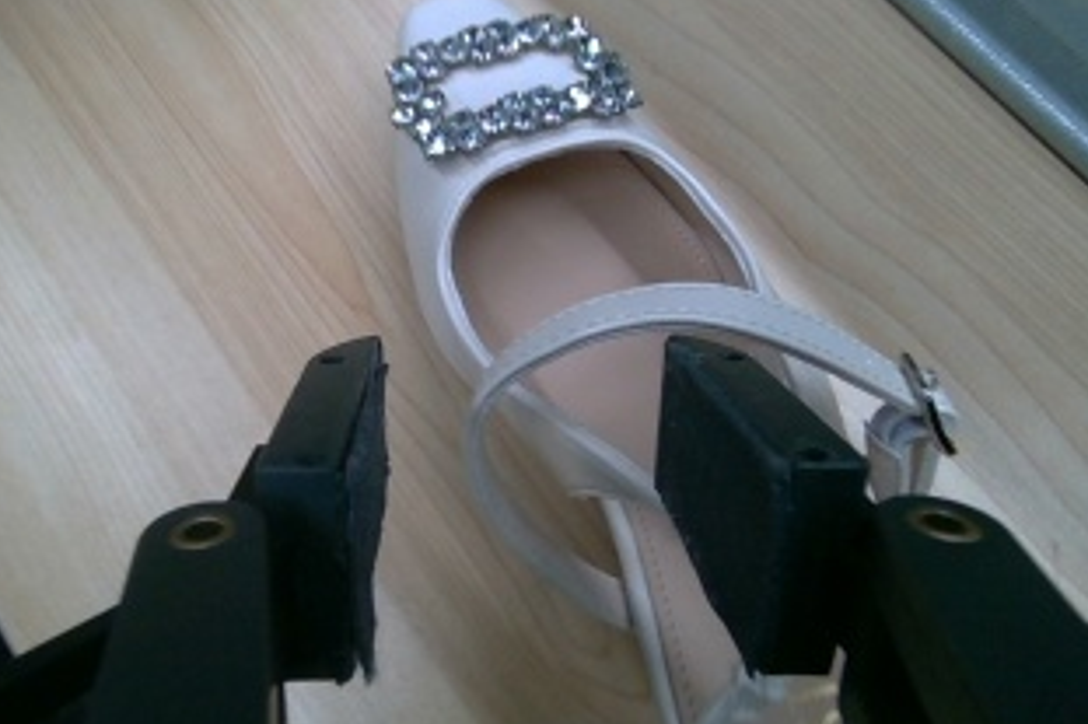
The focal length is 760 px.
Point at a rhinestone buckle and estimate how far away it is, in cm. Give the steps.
Position in the image: (530, 110)
Endpoints: (393, 109), (617, 52)
Apparent size = sqrt((617 - 393)^2 + (109 - 52)^2) = 231 px
Physical size: about 5.5 cm
Depth = focal length * physical size / apparent size = 760 * 5.5 / 231 = 18.1 cm
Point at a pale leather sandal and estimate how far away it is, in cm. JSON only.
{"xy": [578, 250], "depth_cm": 21.1}
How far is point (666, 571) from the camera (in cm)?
17.9
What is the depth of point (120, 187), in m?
0.220
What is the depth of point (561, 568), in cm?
18.6
